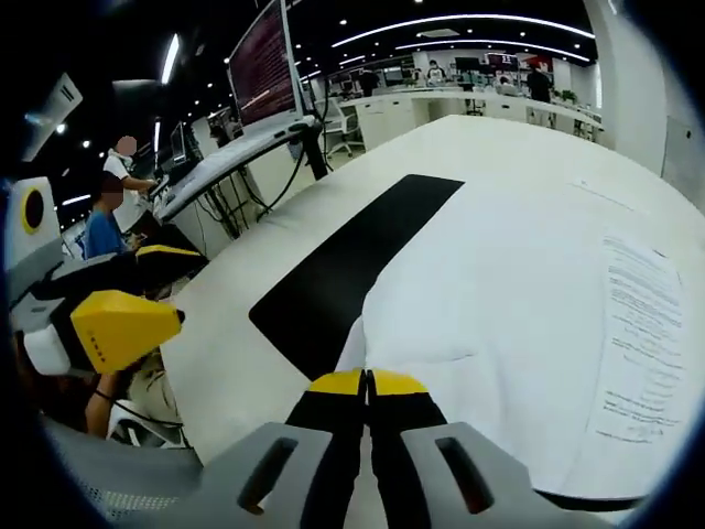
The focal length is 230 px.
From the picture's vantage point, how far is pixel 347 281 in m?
0.213

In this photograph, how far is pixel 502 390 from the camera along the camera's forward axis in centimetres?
10.6

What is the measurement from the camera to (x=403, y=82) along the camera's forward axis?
398.3 centimetres

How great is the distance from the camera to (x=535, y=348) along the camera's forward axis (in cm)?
11.6

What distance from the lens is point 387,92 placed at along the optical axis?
335.2 centimetres

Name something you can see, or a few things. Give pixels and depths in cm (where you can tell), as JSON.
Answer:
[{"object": "page", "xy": [641, 342]}, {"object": "folder", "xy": [336, 266], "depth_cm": 23.2}]

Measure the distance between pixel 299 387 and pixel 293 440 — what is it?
0.104 metres

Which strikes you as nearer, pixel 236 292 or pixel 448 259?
pixel 448 259

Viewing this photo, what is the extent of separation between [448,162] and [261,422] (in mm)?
450

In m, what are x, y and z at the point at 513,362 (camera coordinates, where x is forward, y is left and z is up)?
(0.117, -0.097, -0.059)

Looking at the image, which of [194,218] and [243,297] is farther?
[194,218]

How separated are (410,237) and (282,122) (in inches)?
10.84

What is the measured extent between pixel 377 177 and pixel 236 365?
0.344m

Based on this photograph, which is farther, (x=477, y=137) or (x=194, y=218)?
(x=194, y=218)

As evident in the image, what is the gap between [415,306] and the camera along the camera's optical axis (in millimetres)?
172

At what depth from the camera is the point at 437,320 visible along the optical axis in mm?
158

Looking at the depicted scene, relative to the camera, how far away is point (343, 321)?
7.18 inches

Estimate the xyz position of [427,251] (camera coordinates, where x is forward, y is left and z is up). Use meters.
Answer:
(0.214, -0.063, 0.017)
